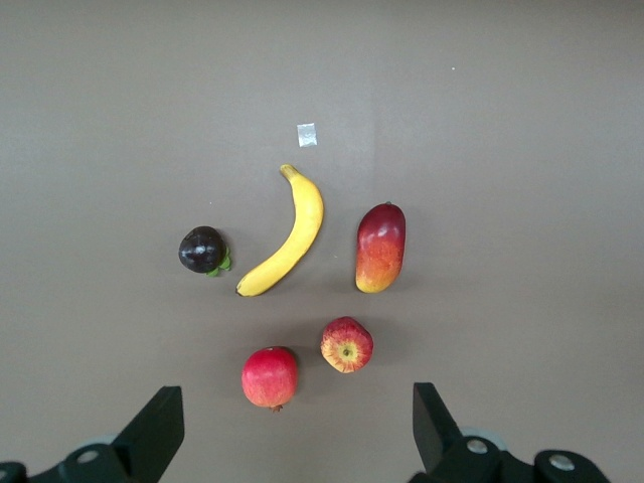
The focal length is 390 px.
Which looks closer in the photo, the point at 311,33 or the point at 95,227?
the point at 311,33

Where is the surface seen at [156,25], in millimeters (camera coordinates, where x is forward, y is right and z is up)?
(515, -225, 294)

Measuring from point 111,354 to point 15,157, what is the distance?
1.013 feet

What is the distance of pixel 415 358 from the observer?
0.573 m

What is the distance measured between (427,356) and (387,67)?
1.346ft

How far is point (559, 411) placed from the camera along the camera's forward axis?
58.2 cm

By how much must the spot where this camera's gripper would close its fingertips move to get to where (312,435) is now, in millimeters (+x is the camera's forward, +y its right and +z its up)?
(426, -9, -226)

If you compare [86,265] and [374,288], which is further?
[86,265]

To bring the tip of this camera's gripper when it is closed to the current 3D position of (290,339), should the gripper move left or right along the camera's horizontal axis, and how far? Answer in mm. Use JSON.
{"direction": "left", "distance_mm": 41}

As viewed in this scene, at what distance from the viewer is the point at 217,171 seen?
21.25 inches

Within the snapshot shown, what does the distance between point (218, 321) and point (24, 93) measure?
0.410 meters

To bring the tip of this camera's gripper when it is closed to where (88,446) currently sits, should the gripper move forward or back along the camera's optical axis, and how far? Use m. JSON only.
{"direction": "back", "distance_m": 0.056}

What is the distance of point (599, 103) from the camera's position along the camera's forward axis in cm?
52.4

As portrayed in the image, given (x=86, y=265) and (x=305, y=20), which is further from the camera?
(x=86, y=265)

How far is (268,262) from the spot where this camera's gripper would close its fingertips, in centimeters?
36.8

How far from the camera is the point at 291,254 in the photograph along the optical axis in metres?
0.518

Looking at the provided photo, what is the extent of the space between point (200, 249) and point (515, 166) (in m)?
0.439

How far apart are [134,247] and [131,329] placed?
0.404 feet

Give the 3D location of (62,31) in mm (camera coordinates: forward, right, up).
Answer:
(517, -350, 286)

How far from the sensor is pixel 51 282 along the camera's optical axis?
562mm

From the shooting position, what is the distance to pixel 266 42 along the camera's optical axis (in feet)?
1.697

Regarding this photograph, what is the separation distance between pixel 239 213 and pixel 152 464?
444mm

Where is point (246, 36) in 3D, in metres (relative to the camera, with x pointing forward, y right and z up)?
(0.516, -0.105, 0.279)

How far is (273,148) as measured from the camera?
1.756 ft

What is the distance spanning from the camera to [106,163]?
53.9 centimetres
